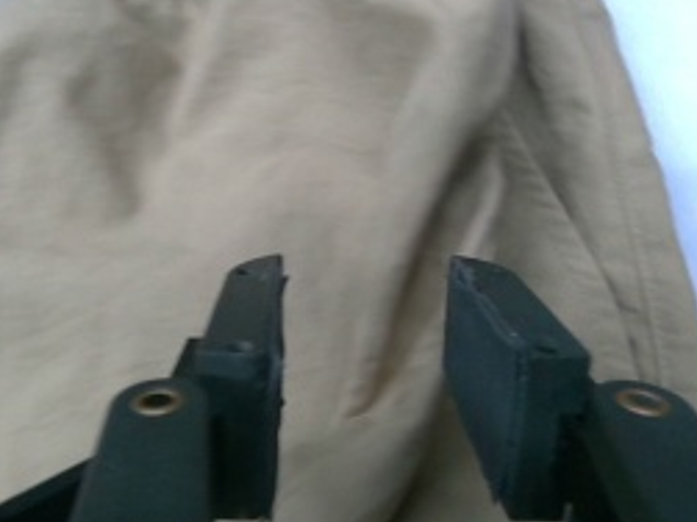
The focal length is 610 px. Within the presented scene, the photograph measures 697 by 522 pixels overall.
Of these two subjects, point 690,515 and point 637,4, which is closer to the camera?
point 690,515

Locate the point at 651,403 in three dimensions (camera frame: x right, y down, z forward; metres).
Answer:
(0.035, 0.017, 0.072)

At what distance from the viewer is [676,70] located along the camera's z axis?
0.190m

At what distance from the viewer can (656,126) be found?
184 millimetres

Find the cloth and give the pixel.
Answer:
(145, 145)

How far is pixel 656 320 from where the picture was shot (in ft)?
0.457

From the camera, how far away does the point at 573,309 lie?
5.79 inches

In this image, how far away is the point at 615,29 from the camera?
200mm

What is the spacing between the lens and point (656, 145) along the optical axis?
0.595 ft

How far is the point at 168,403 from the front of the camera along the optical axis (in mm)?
69

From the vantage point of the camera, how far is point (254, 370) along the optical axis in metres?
0.073

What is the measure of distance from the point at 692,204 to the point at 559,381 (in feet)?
0.408

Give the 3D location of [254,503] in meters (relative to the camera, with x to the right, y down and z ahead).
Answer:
(-0.012, 0.031, 0.075)

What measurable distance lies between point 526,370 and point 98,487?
1.93 inches

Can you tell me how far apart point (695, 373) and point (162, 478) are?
119mm
